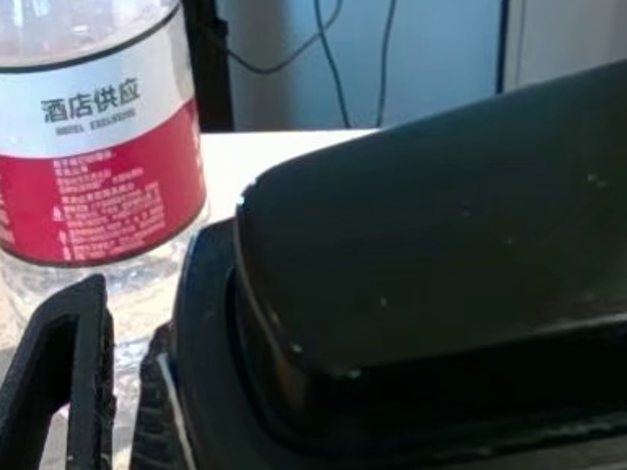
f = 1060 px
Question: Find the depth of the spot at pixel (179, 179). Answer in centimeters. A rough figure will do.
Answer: Looking through the camera, the spot at pixel (179, 179) is about 29 centimeters away.

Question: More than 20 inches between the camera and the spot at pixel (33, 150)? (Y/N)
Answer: N

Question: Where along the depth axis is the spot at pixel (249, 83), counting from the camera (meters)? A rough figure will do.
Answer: Along the camera's viewing axis, the spot at pixel (249, 83) is 1.72 meters out.

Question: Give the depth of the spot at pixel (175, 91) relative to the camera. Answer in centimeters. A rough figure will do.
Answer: The spot at pixel (175, 91) sits 28 centimeters from the camera.

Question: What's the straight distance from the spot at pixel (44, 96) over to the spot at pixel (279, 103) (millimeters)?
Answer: Between the spot at pixel (44, 96) and the spot at pixel (279, 103), the distance is 1498 millimeters.

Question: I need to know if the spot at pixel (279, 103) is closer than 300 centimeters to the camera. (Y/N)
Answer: Y

